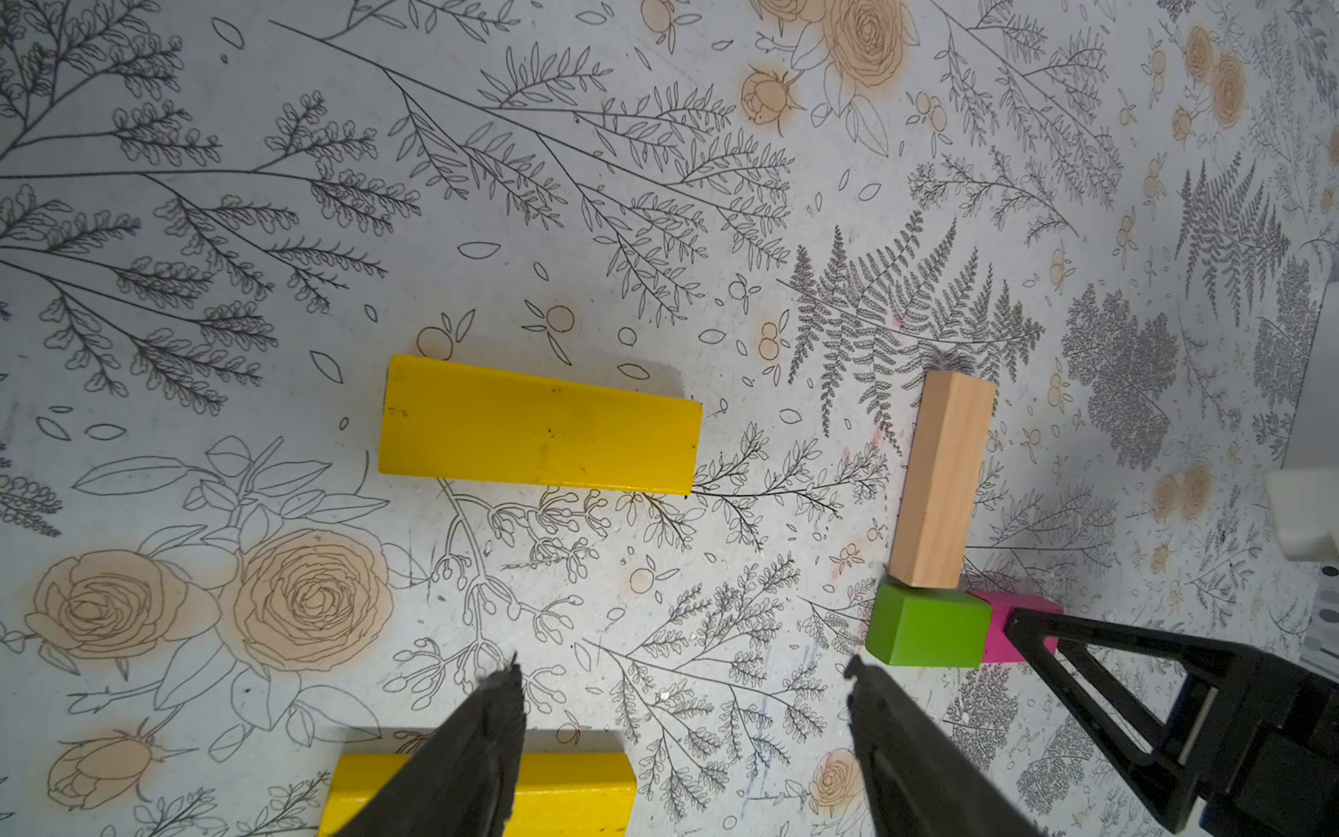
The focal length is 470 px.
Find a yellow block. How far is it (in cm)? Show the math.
Location: (471, 423)
Endpoints: (383, 413), (696, 452)
Apparent size = sqrt((696 - 383)^2 + (452 - 413)^2) = 315 px
Real size: about 8.9 cm
Depth = focal length * real size / apparent size = 470 * 8.9 / 315 = 13.3 cm
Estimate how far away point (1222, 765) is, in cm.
16.7
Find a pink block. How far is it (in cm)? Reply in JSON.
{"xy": [1001, 652], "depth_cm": 23.2}
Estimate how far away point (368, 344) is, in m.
0.129
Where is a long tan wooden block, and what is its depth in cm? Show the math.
Location: (955, 399)
Endpoints: (921, 586), (962, 375)
Apparent size = sqrt((962 - 921)^2 + (586 - 375)^2) = 215 px
Real size: about 8.6 cm
Depth = focal length * real size / apparent size = 470 * 8.6 / 215 = 18.8 cm
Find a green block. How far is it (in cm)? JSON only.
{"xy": [927, 623], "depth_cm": 20.5}
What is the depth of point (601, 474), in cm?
14.3
